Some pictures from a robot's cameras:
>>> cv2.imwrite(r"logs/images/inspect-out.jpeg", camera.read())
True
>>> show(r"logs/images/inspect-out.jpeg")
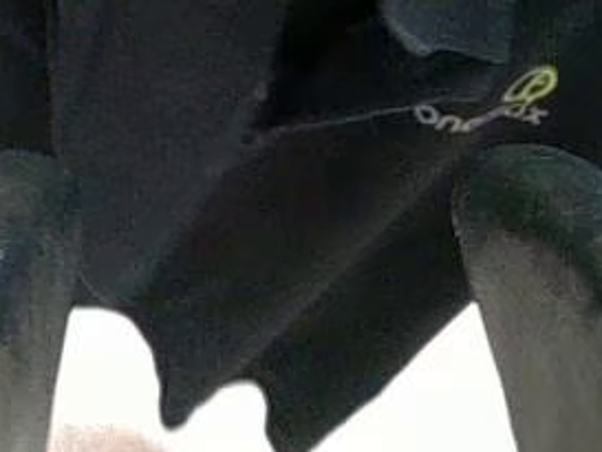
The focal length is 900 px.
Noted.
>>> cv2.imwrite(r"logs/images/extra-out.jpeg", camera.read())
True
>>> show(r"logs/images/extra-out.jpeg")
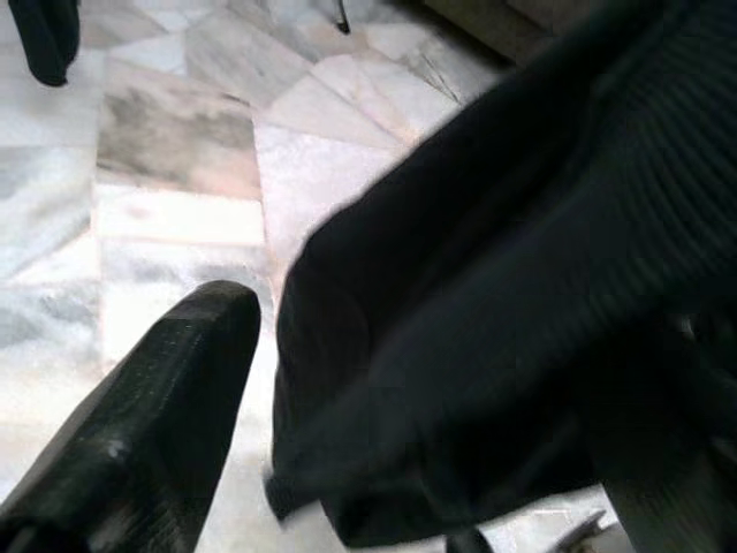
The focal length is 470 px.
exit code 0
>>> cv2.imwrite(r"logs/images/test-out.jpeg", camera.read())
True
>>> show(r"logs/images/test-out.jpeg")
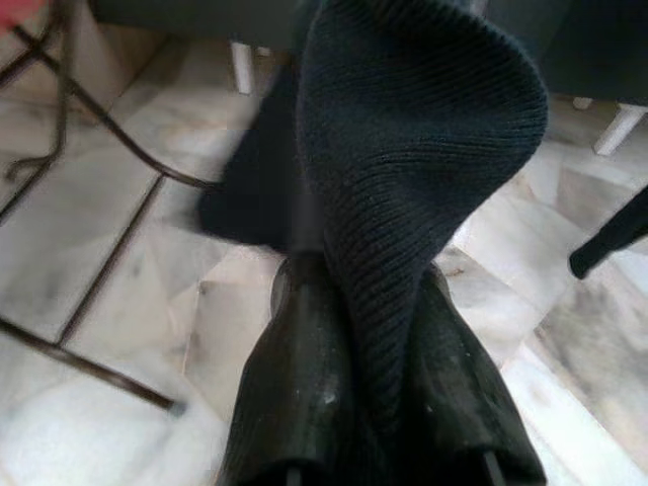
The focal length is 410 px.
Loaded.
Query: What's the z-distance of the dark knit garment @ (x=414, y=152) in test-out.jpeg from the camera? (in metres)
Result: 0.070
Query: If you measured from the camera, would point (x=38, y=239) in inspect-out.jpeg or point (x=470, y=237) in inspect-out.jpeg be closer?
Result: point (x=38, y=239) in inspect-out.jpeg
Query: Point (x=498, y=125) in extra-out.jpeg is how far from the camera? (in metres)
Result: 0.090
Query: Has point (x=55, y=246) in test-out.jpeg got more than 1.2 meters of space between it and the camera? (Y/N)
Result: N
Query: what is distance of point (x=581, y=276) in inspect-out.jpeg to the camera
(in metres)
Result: 0.077
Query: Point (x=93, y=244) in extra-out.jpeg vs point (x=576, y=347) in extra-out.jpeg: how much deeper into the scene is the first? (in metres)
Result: 0.757
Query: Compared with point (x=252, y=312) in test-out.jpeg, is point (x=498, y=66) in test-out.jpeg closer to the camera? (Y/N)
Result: Y
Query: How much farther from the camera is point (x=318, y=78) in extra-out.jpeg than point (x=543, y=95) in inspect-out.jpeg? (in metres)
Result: 0.830
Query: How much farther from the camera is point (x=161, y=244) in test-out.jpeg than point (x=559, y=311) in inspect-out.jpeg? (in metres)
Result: 0.826
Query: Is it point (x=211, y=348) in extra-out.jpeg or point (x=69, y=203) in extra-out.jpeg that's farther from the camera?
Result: point (x=69, y=203) in extra-out.jpeg
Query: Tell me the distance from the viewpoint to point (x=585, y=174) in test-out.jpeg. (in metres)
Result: 1.186
